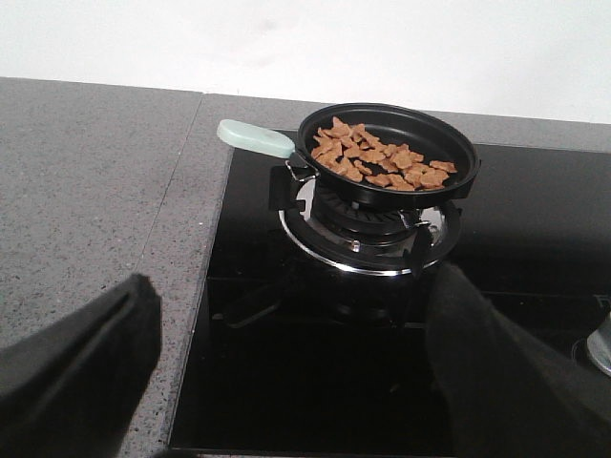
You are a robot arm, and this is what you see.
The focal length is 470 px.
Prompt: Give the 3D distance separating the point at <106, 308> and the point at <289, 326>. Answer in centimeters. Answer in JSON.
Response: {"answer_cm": 29}

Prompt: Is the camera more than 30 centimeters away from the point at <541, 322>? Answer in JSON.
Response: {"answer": true}

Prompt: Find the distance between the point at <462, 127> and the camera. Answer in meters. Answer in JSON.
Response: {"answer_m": 0.68}

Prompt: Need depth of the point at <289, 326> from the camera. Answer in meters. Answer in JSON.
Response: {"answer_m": 0.37}

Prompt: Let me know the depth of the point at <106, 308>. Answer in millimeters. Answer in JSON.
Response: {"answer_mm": 87}

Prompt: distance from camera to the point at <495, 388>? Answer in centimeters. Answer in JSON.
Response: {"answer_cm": 9}

